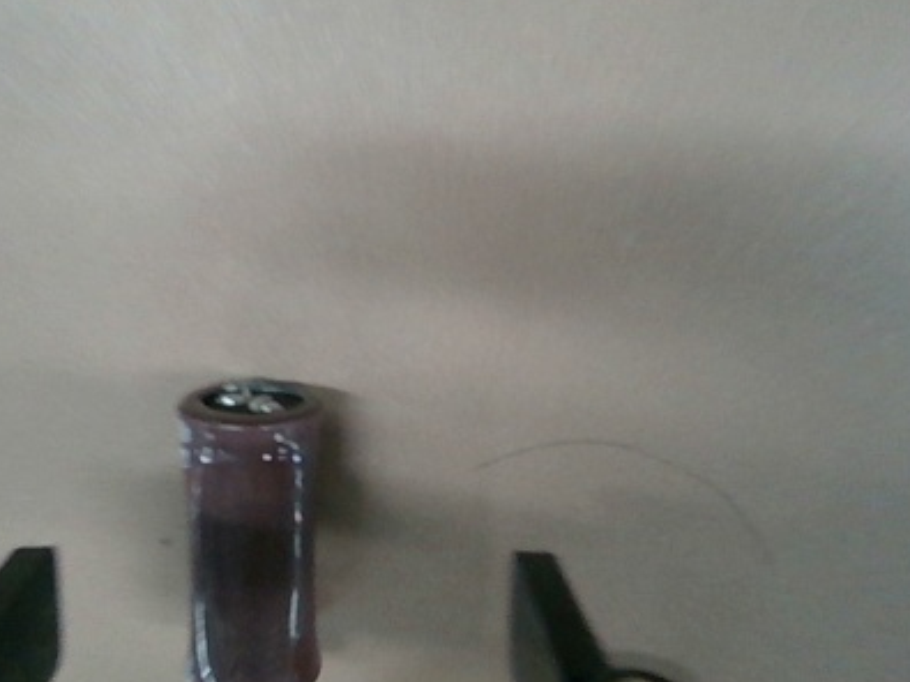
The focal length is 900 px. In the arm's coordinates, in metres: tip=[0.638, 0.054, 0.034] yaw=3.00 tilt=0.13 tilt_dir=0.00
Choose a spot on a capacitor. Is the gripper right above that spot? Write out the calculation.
Capacitor: at (254, 540)
Where the gripper would land: (297, 572)
Gap right in the picture ~ -0.007 m
Gap up in the picture ~ 0.008 m
Picture right, in the arm's axes = (cos(yaw), sin(yaw)) = (cos(3.00), sin(3.00)) = (-0.990, 0.141)
Picture up, in the arm's axes = (-sin(yaw), cos(yaw)) = (-0.141, -0.990)
Move = gap right * picture right + gap up * picture up = -0.007 * (-0.990, 0.141) + 0.008 * (-0.141, -0.990) = (0.006, -0.009) m
Target = tip + move = (0.638, 0.054) + (0.006, -0.009) = (0.644, 0.045) m
Distance to move = sqrt(0.006**2 + (-0.009)**2) = 0.011 m
Lined up (within 0.02 m)? 0.011 < 0.02, so yes
